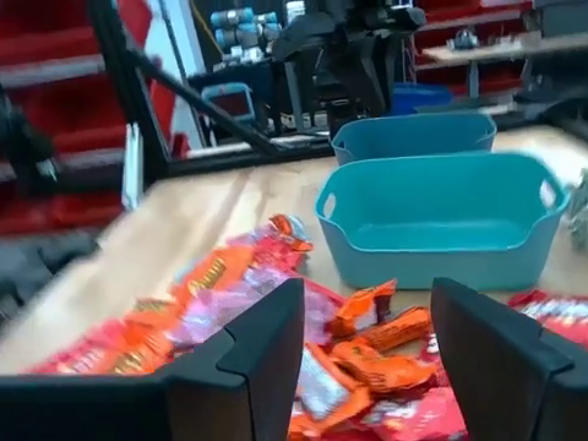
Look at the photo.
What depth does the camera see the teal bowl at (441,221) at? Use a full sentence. The camera is separated from the teal bowl at (441,221) by 43.0 cm.
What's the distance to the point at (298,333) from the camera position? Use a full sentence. The estimated depth of the point at (298,333) from the camera is 9.5 cm.
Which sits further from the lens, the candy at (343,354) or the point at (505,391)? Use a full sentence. Measured from the camera, the farther of the point at (505,391) and the candy at (343,354) is the candy at (343,354).
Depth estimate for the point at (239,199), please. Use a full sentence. The point at (239,199) lies at roughly 62.2 cm from the camera.
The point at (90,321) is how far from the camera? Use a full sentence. Relative to the camera, the point at (90,321) sits at a depth of 40.0 cm.
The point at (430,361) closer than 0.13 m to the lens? No
